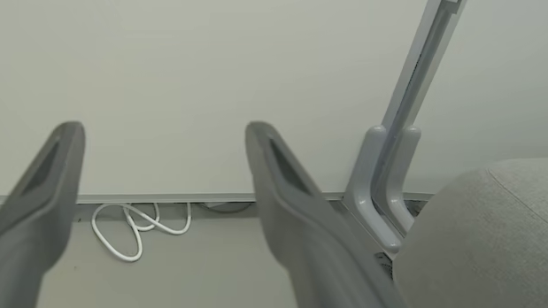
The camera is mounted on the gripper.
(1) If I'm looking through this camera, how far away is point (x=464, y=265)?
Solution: 59.4 centimetres.
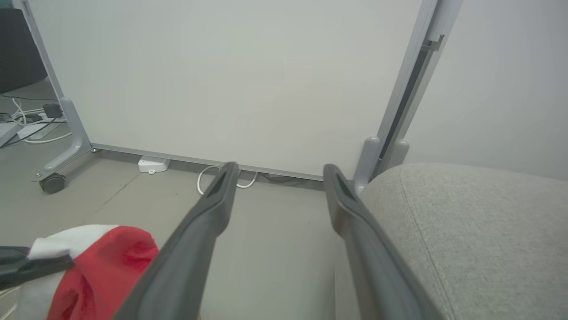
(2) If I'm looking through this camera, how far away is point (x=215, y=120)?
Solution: 63.6 centimetres.
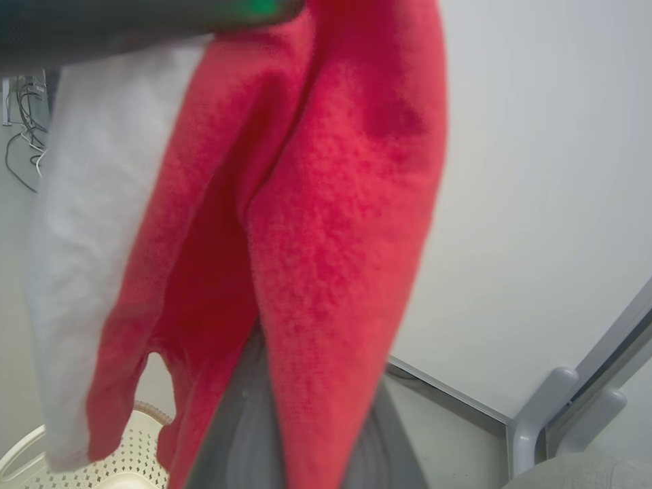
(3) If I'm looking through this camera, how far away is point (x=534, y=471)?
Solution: 38.8 centimetres.
